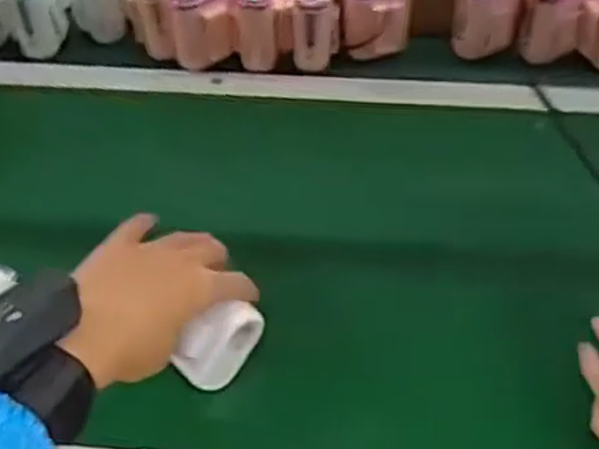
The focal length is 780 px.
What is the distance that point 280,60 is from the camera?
0.86m

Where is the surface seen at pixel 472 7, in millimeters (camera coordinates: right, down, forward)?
(183, -229, 815)

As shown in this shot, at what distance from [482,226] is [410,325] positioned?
10.9 cm

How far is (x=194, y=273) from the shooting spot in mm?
479

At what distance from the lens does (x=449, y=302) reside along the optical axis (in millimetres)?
678

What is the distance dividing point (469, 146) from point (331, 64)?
233mm

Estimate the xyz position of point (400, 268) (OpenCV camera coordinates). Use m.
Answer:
(0.092, 0.040, 0.703)

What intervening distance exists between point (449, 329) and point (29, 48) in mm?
554

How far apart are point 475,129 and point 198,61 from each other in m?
0.31

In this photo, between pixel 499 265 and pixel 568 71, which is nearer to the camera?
pixel 499 265

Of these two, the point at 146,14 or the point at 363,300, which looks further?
the point at 146,14

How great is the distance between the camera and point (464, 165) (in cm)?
70.6

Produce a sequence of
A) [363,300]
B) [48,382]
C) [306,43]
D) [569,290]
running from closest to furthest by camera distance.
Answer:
[48,382] → [569,290] → [363,300] → [306,43]

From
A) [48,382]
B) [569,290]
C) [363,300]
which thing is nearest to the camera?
[48,382]

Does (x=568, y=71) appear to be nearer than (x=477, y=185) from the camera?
No

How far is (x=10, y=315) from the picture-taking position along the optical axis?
1.155 ft

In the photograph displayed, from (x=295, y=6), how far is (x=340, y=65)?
0.10 meters

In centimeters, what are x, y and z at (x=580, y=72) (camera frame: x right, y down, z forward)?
(31.5, -17.0, 86.0)

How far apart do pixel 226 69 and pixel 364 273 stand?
309mm

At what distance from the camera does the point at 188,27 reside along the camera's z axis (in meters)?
0.81

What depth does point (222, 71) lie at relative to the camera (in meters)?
0.87

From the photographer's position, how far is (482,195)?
693 mm

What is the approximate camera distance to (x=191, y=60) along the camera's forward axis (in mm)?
845
